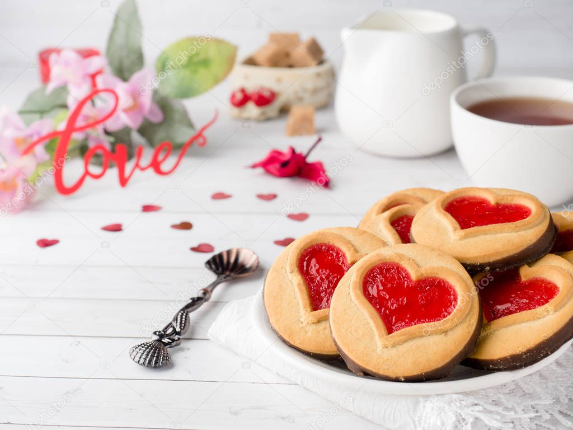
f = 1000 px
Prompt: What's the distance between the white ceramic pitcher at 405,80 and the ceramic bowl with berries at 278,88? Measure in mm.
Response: 132 millimeters

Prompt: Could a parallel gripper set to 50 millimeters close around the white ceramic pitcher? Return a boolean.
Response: false

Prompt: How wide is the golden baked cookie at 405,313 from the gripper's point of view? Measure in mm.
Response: 67 millimeters

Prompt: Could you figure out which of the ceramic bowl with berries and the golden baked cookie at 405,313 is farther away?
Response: the ceramic bowl with berries

